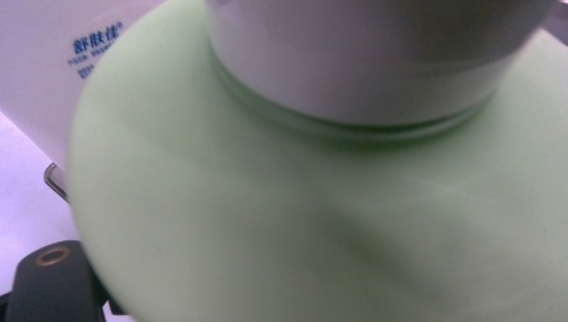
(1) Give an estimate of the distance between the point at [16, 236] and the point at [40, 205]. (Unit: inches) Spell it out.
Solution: One inch
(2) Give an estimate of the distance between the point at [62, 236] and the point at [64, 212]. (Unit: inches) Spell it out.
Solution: One inch
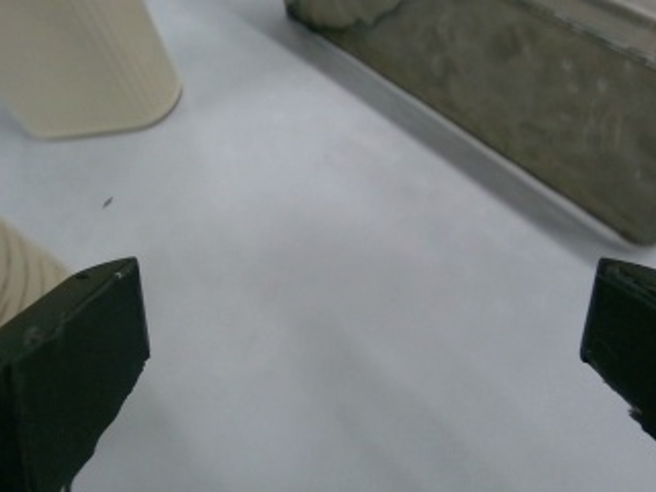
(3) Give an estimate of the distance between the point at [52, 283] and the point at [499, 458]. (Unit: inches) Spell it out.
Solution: Seven inches
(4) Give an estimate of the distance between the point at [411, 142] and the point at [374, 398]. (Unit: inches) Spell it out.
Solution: Five inches
